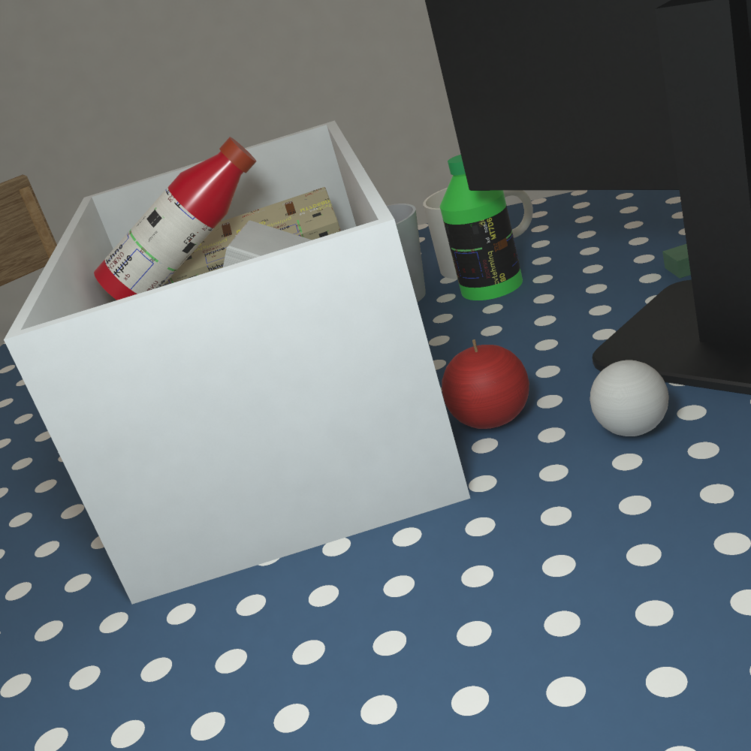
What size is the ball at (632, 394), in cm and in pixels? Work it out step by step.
True span: about 5.5 cm
Opposite edges: (602, 425), (656, 371)
Span in the image = sqrt((656 - 602)^2 + (425 - 371)^2) = 76 px
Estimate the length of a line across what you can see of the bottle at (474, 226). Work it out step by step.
True span: about 6.7 cm
Opposite edges: (446, 233), (509, 219)
Span in the image = sqrt((509 - 446)^2 + (233 - 219)^2) = 65 px
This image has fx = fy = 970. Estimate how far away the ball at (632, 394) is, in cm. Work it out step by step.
Distance from the camera = focal length * true span / span in the image = 970 * 5.5 / 76 = 70.2 cm
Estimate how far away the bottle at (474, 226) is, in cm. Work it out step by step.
Distance from the camera = focal length * true span / span in the image = 970 * 6.7 / 65 = 100.0 cm
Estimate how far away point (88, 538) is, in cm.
80.9
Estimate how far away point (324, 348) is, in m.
0.647
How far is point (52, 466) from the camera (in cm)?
95.1
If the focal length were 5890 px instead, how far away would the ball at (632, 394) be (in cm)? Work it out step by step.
Distance from the camera = focal length * true span / span in the image = 5890 * 5.5 / 76 = 426.2 cm
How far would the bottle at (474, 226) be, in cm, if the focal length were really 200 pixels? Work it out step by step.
Distance from the camera = focal length * true span / span in the image = 200 * 6.7 / 65 = 20.6 cm
